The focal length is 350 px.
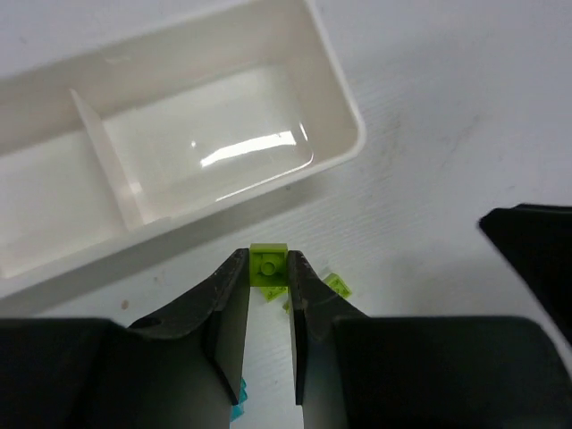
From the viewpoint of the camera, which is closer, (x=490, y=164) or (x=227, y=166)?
(x=227, y=166)

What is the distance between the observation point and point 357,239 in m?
0.250

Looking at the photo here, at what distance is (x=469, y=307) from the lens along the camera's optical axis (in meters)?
0.261

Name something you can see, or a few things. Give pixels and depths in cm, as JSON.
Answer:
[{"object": "yellow-green brick", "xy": [268, 267], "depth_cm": 13.8}, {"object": "white tray", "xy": [350, 124], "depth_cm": 19.2}]

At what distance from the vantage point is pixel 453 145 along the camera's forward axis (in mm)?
266

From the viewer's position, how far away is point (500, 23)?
10.94 inches

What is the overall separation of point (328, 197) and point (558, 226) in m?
0.138

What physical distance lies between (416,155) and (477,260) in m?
0.092

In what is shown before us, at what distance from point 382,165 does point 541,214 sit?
0.419ft

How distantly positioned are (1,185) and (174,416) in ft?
0.747

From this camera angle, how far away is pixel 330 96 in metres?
0.202

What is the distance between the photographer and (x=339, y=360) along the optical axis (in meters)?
0.036

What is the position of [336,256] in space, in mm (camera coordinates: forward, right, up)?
(246, 34, -26)

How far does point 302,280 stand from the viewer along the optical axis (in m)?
0.106

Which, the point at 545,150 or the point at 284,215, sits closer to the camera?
the point at 284,215

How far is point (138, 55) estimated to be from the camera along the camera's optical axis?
0.182m

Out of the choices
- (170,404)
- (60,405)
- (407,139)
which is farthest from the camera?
(407,139)

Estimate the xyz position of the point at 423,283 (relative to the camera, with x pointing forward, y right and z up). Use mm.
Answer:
(256, 99, -47)
